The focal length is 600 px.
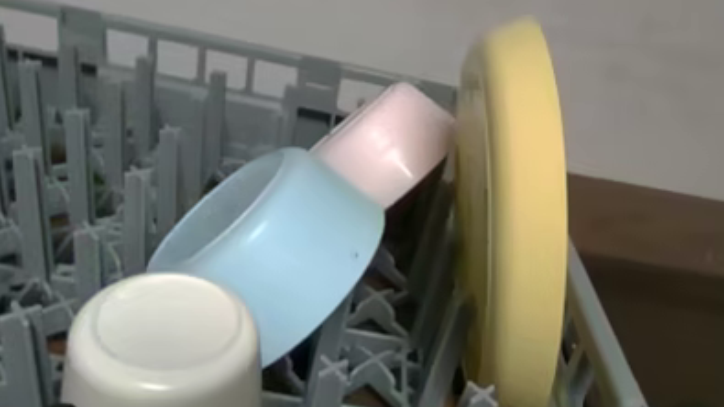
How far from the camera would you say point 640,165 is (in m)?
0.64

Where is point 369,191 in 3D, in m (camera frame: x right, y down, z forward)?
(0.004, -0.006, 0.336)

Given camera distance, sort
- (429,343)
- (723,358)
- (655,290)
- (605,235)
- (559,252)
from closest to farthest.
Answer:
(559,252)
(429,343)
(723,358)
(655,290)
(605,235)

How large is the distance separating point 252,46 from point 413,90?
0.17 m

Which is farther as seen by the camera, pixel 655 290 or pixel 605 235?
pixel 605 235

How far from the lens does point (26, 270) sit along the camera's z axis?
0.32 meters

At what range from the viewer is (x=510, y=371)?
0.22 metres

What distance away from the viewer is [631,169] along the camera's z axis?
64.2 cm

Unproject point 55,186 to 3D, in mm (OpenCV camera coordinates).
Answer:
(-202, -11, 393)

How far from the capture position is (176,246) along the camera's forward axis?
27.1 cm

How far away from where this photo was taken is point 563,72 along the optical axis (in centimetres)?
59.0

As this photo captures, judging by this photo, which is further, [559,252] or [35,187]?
[35,187]

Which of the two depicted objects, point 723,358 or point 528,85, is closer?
point 528,85

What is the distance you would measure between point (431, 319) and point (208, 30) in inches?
15.06

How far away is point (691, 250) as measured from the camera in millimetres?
527

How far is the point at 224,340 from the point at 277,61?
335 mm

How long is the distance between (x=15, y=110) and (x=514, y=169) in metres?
0.41

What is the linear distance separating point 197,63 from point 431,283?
10.73 inches

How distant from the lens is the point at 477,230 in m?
0.24

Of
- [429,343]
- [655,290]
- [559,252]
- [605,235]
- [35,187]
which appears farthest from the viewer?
[605,235]

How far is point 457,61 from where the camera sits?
0.59m

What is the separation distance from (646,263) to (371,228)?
0.33 m

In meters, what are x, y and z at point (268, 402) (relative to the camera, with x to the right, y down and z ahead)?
(-0.045, 0.096, 0.283)
